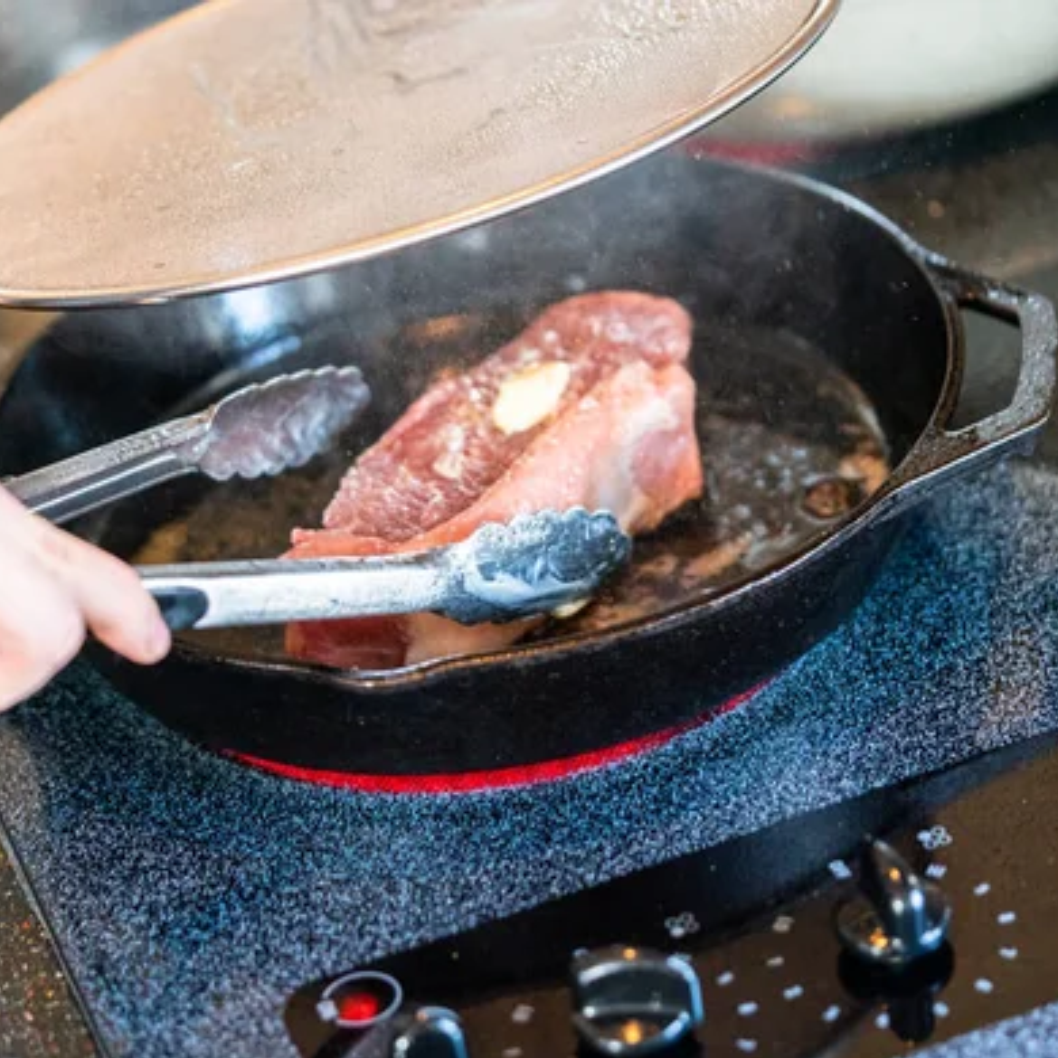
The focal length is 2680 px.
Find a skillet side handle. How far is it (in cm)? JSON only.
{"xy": [1015, 413], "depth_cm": 77.2}
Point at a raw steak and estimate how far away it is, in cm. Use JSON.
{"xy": [516, 462], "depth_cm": 87.9}
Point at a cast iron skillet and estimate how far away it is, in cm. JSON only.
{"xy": [701, 587], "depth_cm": 85.3}
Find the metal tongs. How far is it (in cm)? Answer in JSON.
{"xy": [321, 587], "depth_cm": 72.7}
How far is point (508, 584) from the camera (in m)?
0.765
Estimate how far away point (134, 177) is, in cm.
86.7
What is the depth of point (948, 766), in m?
0.761
